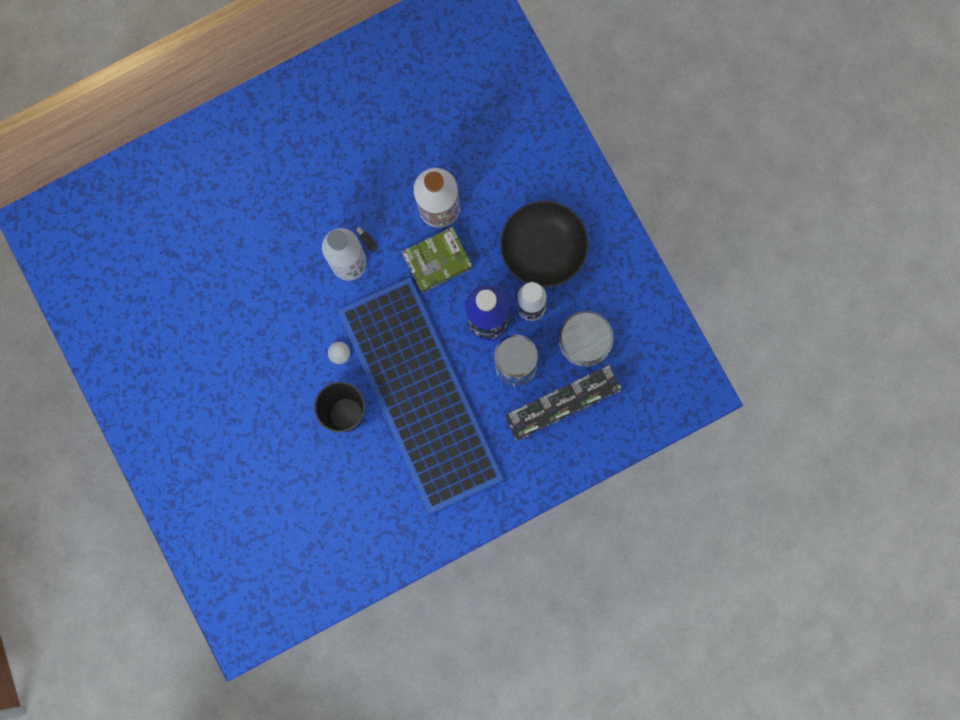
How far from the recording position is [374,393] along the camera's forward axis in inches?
107.64

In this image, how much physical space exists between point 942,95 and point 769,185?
40.0 centimetres

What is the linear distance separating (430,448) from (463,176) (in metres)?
0.446

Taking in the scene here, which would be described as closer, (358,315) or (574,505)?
(358,315)

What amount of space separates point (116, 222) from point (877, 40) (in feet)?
5.373

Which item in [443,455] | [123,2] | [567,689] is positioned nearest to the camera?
[443,455]

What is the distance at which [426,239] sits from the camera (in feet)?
9.028

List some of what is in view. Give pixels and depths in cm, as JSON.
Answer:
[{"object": "keyboard", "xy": [420, 395], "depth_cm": 273.0}]

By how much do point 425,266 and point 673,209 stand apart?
0.898m

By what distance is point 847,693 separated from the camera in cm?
334.6

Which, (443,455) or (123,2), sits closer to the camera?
(443,455)

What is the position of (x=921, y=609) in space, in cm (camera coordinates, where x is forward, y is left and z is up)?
(336.4, -86.0, -48.6)

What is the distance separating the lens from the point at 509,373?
2.622 meters

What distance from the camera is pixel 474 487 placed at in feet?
8.882

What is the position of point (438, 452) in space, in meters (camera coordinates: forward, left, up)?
(2.714, 0.065, -0.145)

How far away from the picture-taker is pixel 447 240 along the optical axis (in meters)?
2.750

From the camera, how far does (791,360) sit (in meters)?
3.440

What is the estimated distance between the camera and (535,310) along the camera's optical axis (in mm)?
2664
